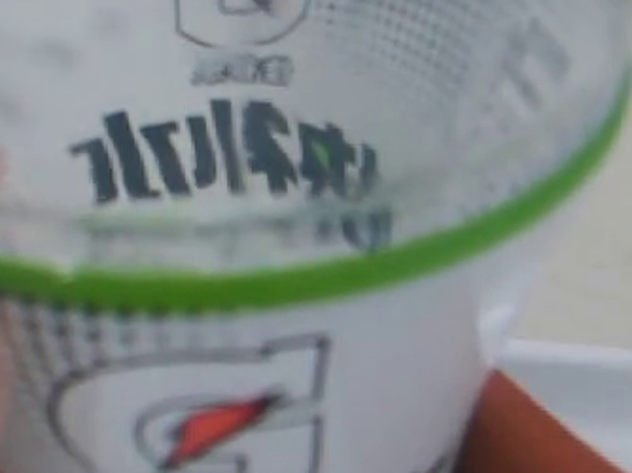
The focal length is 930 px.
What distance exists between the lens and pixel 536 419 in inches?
4.03

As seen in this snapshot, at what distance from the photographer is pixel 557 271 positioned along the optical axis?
282mm

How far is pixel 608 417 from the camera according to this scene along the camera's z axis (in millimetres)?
238

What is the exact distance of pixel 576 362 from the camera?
0.798ft

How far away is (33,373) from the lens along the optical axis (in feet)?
0.220

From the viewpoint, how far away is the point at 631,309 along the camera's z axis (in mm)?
273

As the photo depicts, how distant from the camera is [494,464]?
98 mm

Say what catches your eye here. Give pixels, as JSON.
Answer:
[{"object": "labelled bottle", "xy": [228, 154]}]
